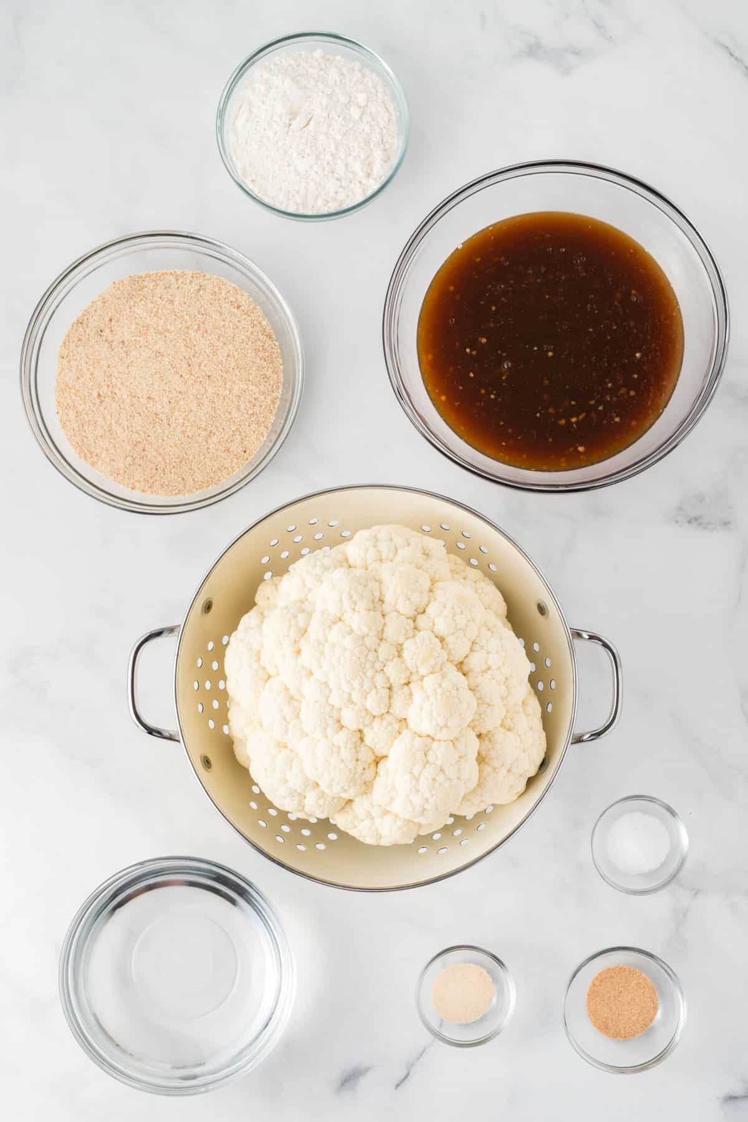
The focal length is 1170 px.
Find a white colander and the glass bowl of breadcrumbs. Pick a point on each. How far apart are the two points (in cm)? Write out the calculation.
White colander: pixel (237, 598), depth ≈ 69.9 cm
Glass bowl of breadcrumbs: pixel (161, 373), depth ≈ 71.7 cm
Gap in the image plane ≈ 14.6 cm
Depth gap = 71.7 − 69.9 = 1.8 cm
Distance = √(gap in the image plane² + depth gap²) = √(14.6² + 1.8²) = 14.7 cm
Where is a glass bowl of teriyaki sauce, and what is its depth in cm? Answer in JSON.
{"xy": [555, 326], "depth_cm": 69.1}
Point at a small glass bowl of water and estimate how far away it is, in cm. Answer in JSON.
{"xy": [176, 976], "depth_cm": 75.7}
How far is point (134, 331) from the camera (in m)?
0.718
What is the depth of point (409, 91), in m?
0.730
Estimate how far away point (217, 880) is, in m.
0.735
